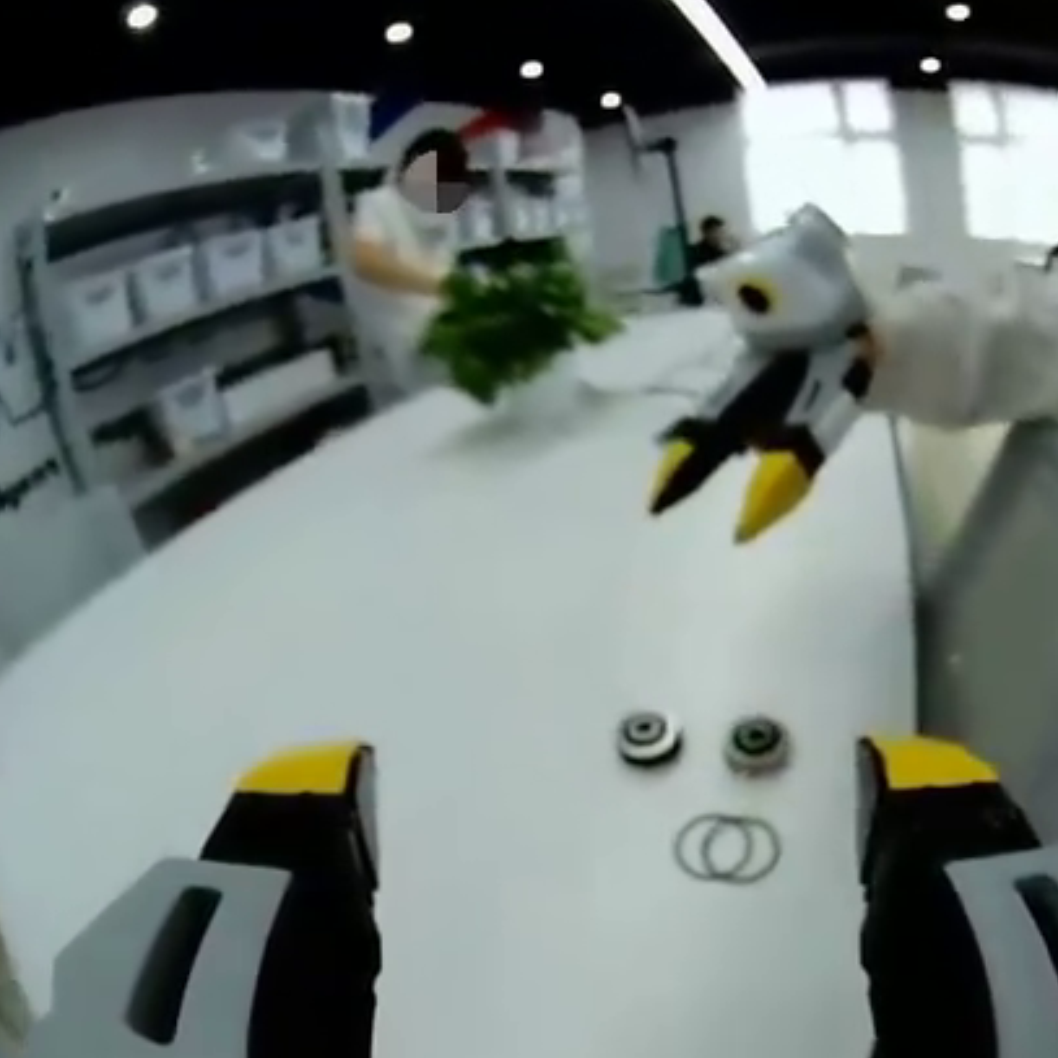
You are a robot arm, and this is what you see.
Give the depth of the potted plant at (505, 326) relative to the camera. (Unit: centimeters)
88.5 cm
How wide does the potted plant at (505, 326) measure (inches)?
11.3 in
